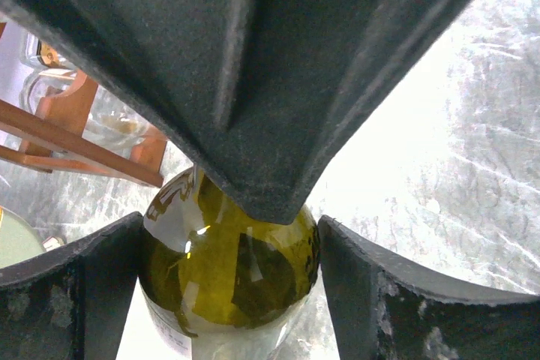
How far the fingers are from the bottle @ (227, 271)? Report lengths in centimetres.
About 4.5 cm from the bottle @ (227, 271).
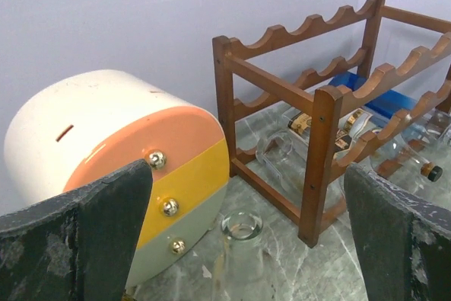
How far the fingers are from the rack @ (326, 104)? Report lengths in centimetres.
About 23.2 cm from the rack @ (326, 104).
